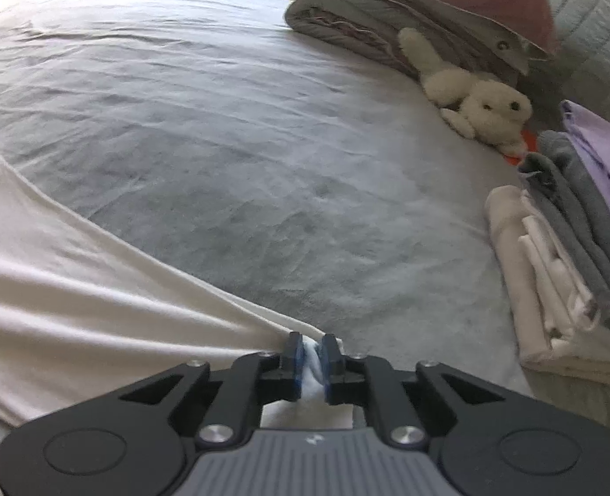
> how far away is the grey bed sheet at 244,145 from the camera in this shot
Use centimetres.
27.7cm
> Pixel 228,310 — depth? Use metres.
0.162m
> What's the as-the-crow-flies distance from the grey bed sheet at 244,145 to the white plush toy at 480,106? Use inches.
17.3in
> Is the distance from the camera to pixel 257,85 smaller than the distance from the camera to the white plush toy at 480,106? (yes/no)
Yes
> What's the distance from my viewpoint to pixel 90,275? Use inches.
5.9in
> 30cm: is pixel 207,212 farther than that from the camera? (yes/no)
No
